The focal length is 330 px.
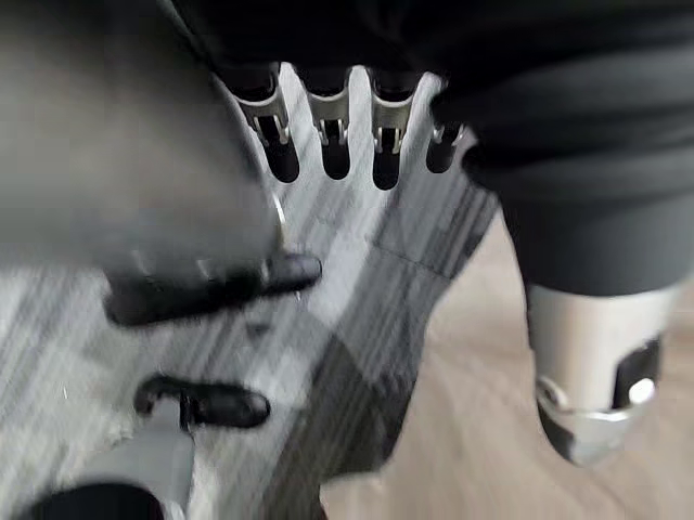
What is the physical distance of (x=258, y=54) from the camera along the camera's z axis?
77 mm

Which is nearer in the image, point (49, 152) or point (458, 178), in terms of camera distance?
point (49, 152)

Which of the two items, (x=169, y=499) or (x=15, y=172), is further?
(x=169, y=499)

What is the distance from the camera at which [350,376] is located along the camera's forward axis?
0.63 m

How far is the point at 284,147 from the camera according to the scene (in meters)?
0.14

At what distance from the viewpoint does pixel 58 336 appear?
0.56 metres

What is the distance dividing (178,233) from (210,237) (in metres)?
0.02

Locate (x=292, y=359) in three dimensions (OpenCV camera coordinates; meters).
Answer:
(-0.120, 0.167, 0.614)

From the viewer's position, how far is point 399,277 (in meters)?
0.65

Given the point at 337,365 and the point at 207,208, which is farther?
the point at 337,365

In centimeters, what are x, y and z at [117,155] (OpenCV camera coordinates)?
(-6.7, -3.2, 9.3)

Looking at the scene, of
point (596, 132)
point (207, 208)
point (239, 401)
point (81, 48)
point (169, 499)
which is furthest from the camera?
point (239, 401)

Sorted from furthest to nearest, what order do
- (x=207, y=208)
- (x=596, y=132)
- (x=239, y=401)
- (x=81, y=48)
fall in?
(x=239, y=401), (x=207, y=208), (x=81, y=48), (x=596, y=132)

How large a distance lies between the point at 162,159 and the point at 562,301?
0.12 m

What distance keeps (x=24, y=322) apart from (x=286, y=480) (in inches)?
21.12

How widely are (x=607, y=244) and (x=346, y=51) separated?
63 millimetres

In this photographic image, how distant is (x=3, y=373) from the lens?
0.55 m

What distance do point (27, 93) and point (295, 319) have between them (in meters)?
0.56

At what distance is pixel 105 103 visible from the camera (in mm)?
81

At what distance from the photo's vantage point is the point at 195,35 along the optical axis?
78mm

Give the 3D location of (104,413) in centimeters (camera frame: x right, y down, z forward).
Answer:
(-43.9, 25.0, 57.3)

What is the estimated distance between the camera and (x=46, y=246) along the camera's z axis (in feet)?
0.32
